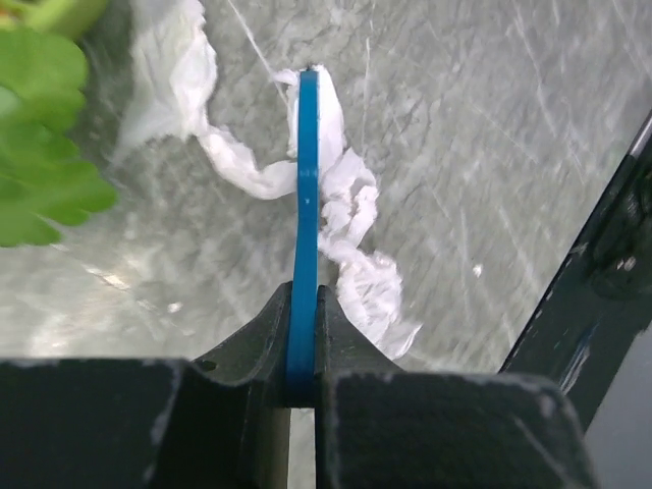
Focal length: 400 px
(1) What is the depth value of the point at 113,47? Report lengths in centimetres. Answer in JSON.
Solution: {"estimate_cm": 25.3}
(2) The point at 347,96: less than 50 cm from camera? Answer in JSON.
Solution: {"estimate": true}
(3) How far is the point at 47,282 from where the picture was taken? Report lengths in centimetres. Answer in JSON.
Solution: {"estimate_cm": 24.5}
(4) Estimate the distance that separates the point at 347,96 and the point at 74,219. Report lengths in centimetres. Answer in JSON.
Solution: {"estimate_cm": 20.6}
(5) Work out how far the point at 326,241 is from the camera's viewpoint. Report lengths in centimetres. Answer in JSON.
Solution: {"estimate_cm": 28.6}
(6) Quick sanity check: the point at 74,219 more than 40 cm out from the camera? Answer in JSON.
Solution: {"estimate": false}
